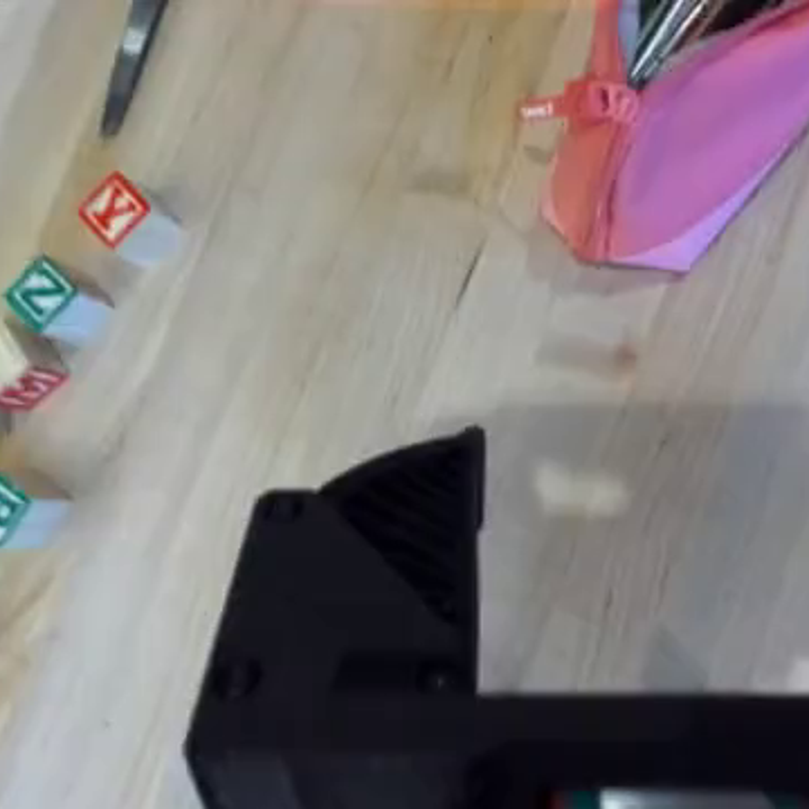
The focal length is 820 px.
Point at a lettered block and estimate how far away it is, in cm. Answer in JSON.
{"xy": [120, 214], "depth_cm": 39.5}
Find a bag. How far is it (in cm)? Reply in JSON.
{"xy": [675, 144], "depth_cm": 31.9}
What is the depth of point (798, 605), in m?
0.350
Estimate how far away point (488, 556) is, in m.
0.373
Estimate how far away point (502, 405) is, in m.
0.383
